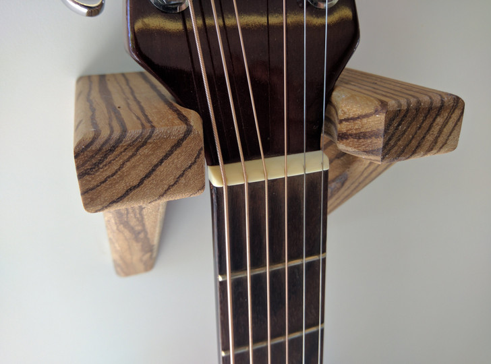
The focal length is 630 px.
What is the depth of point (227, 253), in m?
0.241
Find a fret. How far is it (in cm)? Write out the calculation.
Pixel: (271, 267)
Edges: (218, 280), (325, 255)
Apparent size = √((325 − 218)² + (280 − 255)²) = 110 px
Real size ≈ 4.3 cm
Depth = focal length × real size / apparent size = 630 × 4.3 / 110 = 24.6 cm
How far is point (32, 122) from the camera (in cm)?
27.5
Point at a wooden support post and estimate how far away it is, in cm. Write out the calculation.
Pixel: (135, 236)
Edges: (124, 276), (143, 205)
Apparent size = √((143 − 124)² + (276 − 205)²) = 73 px
Real size ≈ 3.2 cm
Depth = focal length × real size / apparent size = 630 × 3.2 / 73 = 27.6 cm
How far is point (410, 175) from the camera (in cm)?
36.4
